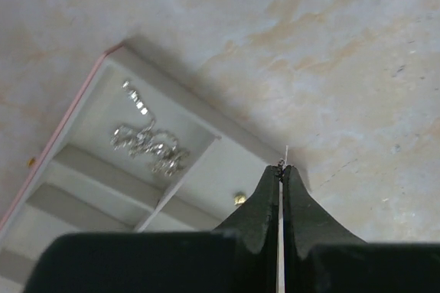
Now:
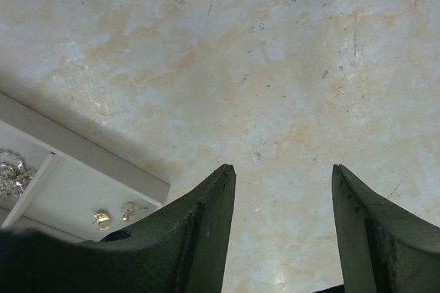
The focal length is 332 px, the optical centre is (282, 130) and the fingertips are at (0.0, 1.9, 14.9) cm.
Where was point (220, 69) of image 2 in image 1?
[379, 59]
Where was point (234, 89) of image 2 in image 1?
[388, 80]
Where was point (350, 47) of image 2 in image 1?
out of view
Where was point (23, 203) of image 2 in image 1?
[178, 184]
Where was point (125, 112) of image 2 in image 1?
[277, 98]
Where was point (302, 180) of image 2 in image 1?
[434, 173]
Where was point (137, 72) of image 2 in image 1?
[297, 59]
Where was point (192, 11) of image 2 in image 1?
out of view
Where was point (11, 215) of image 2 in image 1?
[166, 194]
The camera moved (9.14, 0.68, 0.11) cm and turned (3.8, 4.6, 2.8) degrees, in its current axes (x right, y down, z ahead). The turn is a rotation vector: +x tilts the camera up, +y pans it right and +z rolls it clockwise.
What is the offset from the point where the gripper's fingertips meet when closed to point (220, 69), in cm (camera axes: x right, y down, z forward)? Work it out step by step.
Same point in image 1: (379, 59)
Lens distortion: small
Corrected for the turn = (379, 59) rotated by (-3.8, -4.6, -2.8) degrees = (347, 79)
Parallax in x = 347 - 220 = 127 px
Pixels from centre = 347 - 282 = 65 px
Depth = (focal length * move right - pixels from centre * move ahead) / parallax = (332 * 9.14 - 65 * 0.11) / 127 = (3034.48 - 7.15) / 127 = 3027.33 / 127 = 23.8 cm
Right of the camera = (x - centre x) * depth / focal length = (220 - 282) * 23.8 / 332 = -4.4 cm
Down from the camera = (y - centre y) * depth / focal length = (69 - 130) * 23.8 / 332 = -4.4 cm
Offset = (right, down, depth) - fingertips = (-4.4, -4.4, 23.8) - (0.0, 1.9, 14.9) = (-4.4, -6.3, 8.9) cm
Between the fingers? no
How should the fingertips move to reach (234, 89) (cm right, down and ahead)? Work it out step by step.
Same point in image 1: (388, 80)
Lens distortion: small
Corrected for the turn = (388, 80) rotated by (-3.8, -4.6, -2.8) degrees = (357, 99)
Parallax in x = 357 - 234 = 123 px
Pixels from centre = 357 - 282 = 75 px
Depth = (focal length * move right - pixels from centre * move ahead) / parallax = (332 * 9.14 - 75 * 0.11) / 123 = (3034.48 - 8.25) / 123 = 3026.23 / 123 = 24.6 cm
Right of the camera = (x - centre x) * depth / focal length = (234 - 282) * 24.6 / 332 = -3.6 cm
Down from the camera = (y - centre y) * depth / focal length = (89 - 130) * 24.6 / 332 = -3.0 cm
Offset = (right, down, depth) - fingertips = (-3.6, -3.0, 24.6) - (0.0, 1.9, 14.9) = (-3.6, -4.9, 9.7) cm
Between the fingers? no
